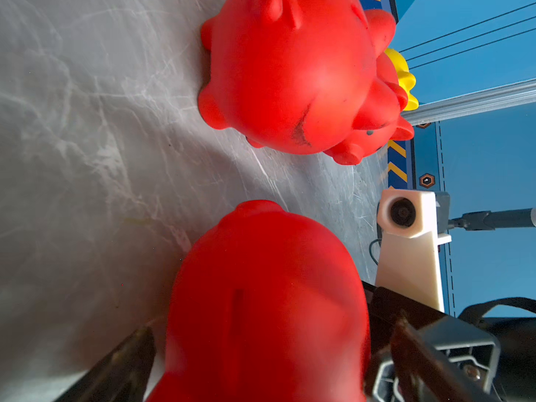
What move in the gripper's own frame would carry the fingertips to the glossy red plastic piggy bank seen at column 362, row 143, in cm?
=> Go 8.9 centimeters to the right, 2.2 centimeters up and 18.5 centimeters forward.
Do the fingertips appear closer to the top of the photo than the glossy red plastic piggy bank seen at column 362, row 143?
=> No.
